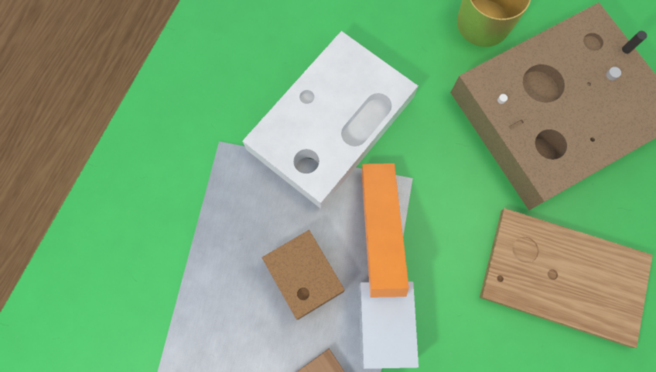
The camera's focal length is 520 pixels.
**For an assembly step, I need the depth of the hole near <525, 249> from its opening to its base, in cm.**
About 0.4 cm.

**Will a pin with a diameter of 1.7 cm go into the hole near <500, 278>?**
No.

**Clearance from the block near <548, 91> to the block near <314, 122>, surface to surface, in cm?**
About 5.1 cm.

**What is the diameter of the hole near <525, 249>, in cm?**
About 3.2 cm.

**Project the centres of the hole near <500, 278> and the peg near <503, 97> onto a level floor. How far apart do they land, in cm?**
About 21.7 cm.

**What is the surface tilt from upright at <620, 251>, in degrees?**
About 90 degrees.

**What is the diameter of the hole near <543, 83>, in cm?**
About 5.3 cm.

